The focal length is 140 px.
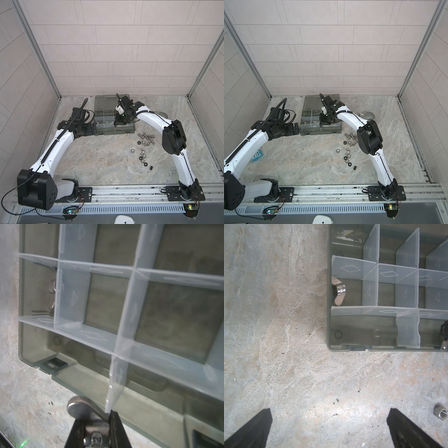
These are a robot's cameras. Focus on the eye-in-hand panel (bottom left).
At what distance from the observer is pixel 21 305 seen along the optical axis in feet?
0.58

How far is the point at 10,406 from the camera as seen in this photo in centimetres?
32.7

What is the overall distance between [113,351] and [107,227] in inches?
5.37

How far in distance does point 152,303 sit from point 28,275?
0.16 m

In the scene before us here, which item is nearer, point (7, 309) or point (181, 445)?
point (181, 445)

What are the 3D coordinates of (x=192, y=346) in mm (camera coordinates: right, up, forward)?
(78, -10, 146)

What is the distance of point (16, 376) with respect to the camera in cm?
29.5

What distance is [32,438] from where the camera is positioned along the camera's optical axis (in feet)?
1.00

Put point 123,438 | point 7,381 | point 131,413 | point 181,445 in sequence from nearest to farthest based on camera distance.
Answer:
point 123,438 < point 181,445 < point 131,413 < point 7,381

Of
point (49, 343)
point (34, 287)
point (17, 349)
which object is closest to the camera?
point (34, 287)

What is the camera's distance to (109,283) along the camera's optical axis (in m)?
0.17

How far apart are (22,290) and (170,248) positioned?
17.6 centimetres

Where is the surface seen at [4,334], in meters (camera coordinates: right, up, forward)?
(-0.241, 0.004, 0.290)

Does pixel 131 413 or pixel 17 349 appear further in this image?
pixel 17 349

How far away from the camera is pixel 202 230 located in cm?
13.1

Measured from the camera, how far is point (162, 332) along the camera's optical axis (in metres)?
0.15

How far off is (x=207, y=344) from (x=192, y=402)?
0.194 feet

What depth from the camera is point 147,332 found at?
0.16m

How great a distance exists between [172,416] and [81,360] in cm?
13.5

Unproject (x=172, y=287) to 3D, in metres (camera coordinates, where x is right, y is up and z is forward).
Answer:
(0.059, 0.044, 0.145)

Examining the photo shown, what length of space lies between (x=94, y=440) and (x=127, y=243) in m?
0.17

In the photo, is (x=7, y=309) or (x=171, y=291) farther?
(x=7, y=309)

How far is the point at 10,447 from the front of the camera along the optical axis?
0.35 meters
